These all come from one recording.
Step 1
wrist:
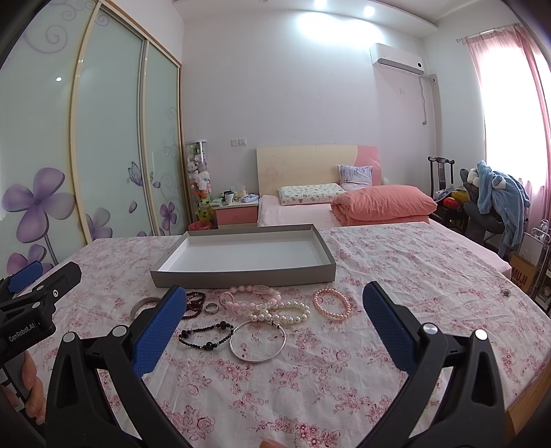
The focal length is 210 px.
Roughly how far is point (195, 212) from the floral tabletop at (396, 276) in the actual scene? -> around 2.34 m
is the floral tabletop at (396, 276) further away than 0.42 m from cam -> no
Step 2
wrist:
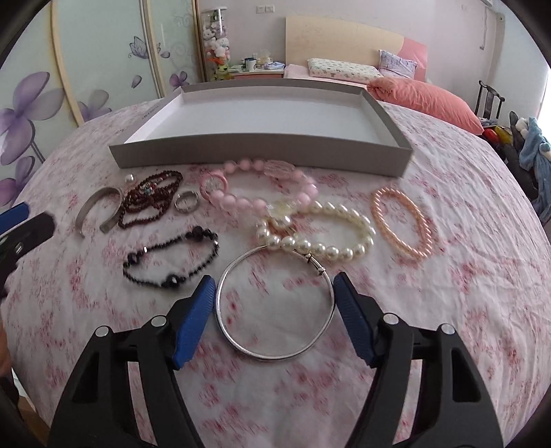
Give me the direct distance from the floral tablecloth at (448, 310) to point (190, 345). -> around 0.16 m
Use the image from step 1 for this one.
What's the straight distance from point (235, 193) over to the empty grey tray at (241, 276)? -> around 2.07 m
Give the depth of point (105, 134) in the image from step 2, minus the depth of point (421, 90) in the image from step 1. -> -1.76 m
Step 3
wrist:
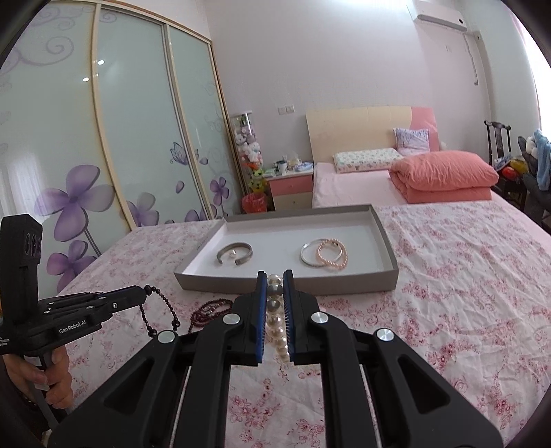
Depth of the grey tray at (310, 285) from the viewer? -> around 0.25 m
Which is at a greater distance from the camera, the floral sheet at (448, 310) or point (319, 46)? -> point (319, 46)
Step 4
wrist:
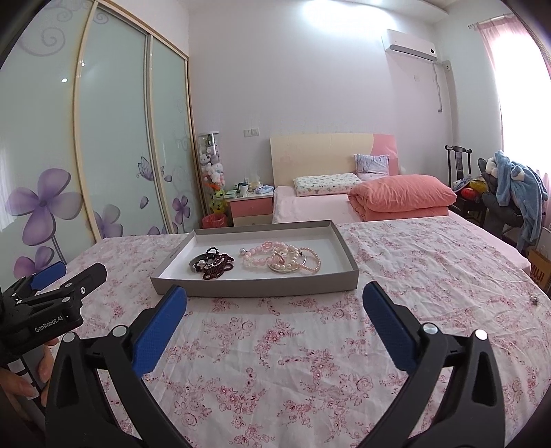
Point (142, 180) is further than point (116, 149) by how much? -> around 0.32 m
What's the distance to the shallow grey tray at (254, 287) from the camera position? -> around 0.28 m
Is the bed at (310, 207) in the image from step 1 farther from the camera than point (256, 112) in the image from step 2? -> yes
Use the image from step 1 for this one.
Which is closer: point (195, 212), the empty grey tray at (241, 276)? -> the empty grey tray at (241, 276)
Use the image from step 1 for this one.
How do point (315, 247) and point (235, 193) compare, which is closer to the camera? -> point (315, 247)
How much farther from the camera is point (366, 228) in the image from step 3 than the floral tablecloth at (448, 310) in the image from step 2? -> 0.27 m
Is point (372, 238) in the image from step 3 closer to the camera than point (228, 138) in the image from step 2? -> no
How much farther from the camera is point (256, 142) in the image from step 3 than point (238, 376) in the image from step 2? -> 2.04 m
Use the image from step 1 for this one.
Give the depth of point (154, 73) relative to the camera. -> around 1.39 m
